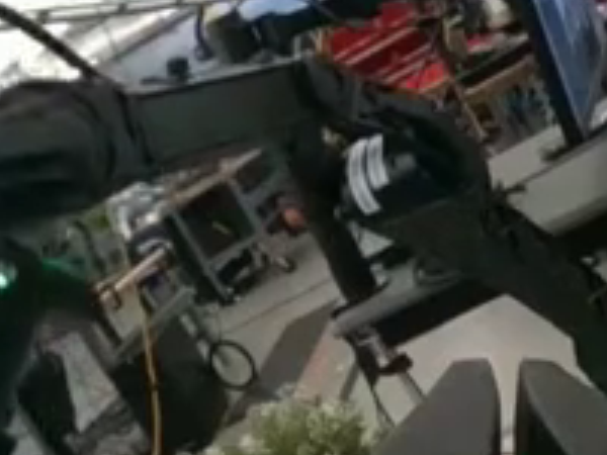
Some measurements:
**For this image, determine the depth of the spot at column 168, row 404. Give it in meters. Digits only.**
4.883

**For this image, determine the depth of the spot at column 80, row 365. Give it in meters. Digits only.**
5.287

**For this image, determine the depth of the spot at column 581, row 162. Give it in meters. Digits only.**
1.287

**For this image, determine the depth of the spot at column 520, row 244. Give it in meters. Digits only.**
0.615

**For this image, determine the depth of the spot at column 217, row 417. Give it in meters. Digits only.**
4.966

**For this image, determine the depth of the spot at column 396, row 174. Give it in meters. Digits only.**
0.572

